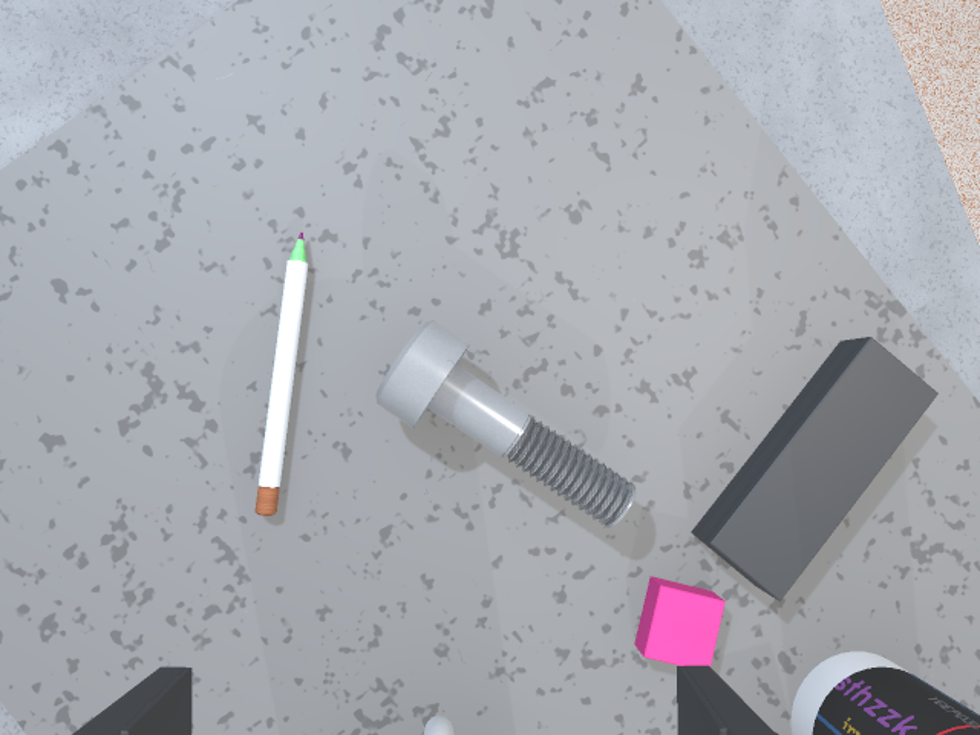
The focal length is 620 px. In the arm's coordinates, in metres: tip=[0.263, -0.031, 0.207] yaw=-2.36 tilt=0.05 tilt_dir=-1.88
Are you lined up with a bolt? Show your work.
Bolt: at (496, 423)
Spot straight below the gripper: (445, 547)
Gap right in the image ≈ 0.019 m
Gap up in the image ≈ 0.050 m
Image right, in the arm's axes = (cos(yaw), sin(yaw)) = (cos(-2.36), sin(-2.36)) = (-0.710, -0.704)
Image up, in the arm's axes = (-sin(yaw), cos(yaw)) = (0.704, -0.710)
Move = gap right × image right + gap up × image up = 0.019 × (-0.710, -0.704) + 0.050 × (0.704, -0.710) = (0.022, -0.049) m
Target = tip + move = (0.263, -0.031) + (0.022, -0.049) = (0.285, -0.080) m
Length of the move = √(0.022² + (-0.049)²) = 0.054 m
Lined up (within 0.02 m)? 0.054 ≥ 0.02, so no
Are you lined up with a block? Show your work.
Block: at (679, 623)
Spot straight below the gripper: (445, 547)
Gap right in the image ≈ 0.090 m
Gap up in the image ≈ -0.027 m
Image right, in the arm's axes = (cos(yaw), sin(yaw)) = (cos(-2.36), sin(-2.36)) = (-0.710, -0.704)
Image up, in the arm's axes = (-sin(yaw), cos(yaw)) = (0.704, -0.710)
Move = gap right × image right + gap up × image up = 0.090 × (-0.710, -0.704) + (-0.027) × (0.704, -0.710) = (-0.083, -0.044) m
Target = tip + move = (0.263, -0.031) + (-0.083, -0.044) = (0.180, -0.075) m
Length of the move = √((-0.083)² + (-0.044)²) = 0.094 m
Lined up (within 0.02 m)? 0.094 ≥ 0.02, so no
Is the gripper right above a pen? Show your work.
Pen: at (282, 382)
Spot straight below the gripper: (445, 547)
Gap right in the image ≈ -0.063 m
Gap up in the image ≈ 0.066 m
Image right, in the arm's axes = (cos(yaw), sin(yaw)) = (cos(-2.36), sin(-2.36)) = (-0.710, -0.704)
Image up, in the arm's axes = (-sin(yaw), cos(yaw)) = (0.704, -0.710)
Move = gap right × image right + gap up × image up = -0.063 × (-0.710, -0.704) + 0.066 × (0.704, -0.710) = (0.091, -0.003) m
Target = tip + move = (0.263, -0.031) + (0.091, -0.003) = (0.354, -0.034) m
Length of the move = √(0.091² + (-0.003)²) = 0.091 m
Lined up (within 0.02 m)? 0.091 ≥ 0.02, so no
